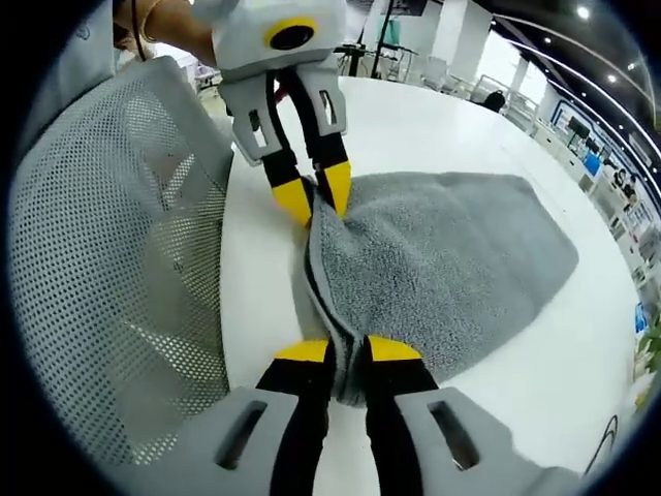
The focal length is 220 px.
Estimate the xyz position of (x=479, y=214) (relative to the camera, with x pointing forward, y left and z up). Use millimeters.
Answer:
(194, -143, 27)

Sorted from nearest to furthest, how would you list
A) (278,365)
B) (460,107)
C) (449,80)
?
(278,365) < (460,107) < (449,80)

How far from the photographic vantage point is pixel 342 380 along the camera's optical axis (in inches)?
3.83

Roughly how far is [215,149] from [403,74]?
3400 millimetres

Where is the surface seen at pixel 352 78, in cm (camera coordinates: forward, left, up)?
(57.8, -3.6, 54.1)

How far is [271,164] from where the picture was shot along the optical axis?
14.1 centimetres

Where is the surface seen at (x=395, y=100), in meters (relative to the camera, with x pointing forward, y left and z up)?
(0.445, -0.131, 0.343)

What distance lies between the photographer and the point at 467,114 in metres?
0.535

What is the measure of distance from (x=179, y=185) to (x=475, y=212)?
29.1 centimetres

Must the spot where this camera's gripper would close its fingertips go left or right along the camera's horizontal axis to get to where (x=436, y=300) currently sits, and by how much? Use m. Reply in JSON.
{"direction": "right", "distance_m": 0.052}

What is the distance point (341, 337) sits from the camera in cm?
11.4

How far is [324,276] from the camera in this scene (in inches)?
5.39

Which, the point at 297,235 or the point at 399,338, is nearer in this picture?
the point at 399,338

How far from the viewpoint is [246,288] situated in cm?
13.8

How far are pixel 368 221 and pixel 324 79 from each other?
114mm

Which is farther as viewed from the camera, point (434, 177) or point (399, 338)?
point (434, 177)

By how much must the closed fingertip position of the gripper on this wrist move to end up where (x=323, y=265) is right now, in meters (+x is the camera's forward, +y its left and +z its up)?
(0.013, 0.023, 0.040)

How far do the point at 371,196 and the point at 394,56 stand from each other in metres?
2.433

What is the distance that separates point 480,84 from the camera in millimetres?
1876

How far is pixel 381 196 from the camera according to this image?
0.190 meters

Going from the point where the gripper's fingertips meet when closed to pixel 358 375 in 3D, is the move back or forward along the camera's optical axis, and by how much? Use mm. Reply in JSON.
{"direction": "back", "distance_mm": 30}

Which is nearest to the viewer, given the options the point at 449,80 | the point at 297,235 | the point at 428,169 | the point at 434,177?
the point at 297,235

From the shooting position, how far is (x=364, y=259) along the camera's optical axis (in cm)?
14.8

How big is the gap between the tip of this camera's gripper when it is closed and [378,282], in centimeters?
3.3

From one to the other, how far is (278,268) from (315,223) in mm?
42

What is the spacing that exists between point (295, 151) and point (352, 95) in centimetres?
29.9
